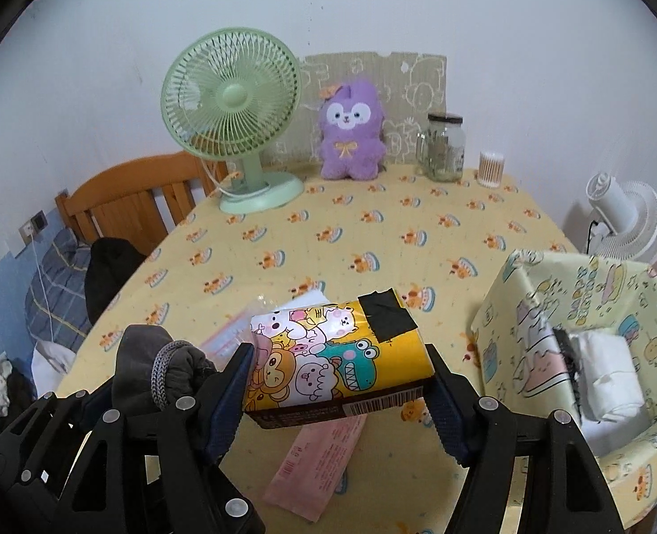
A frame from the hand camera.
Q: Estimate how far from the lens the squashy tissue pack at [330, 356] is. I need it in cm. Roughly is fine.
A: 10 cm
Q: Of pixel [498, 290] and pixel [366, 51], which has the smaller depth?
A: Pixel [498, 290]
Q: How far off is pixel [525, 113] from whoever took this picture (cm)? Roughly is fine.
A: 46 cm
Q: distance from camera to pixel [514, 430] (cm)? Roughly is fine.
A: 5 cm
Q: Can you measure pixel [159, 330] to the squashy tissue pack at [330, 356] (cm)? Roughly is fine.
A: 9 cm
Q: Between pixel [525, 113] and pixel [243, 129], what's the distance (cm)? Roughly is fine.
A: 63 cm
Q: Depth estimate for pixel [243, 129], please. I need it in cm. Roughly is fine.
A: 36 cm
Q: In this photo, does pixel [460, 78] lie less than 20 cm from the point the shot was taken from?
A: Nope
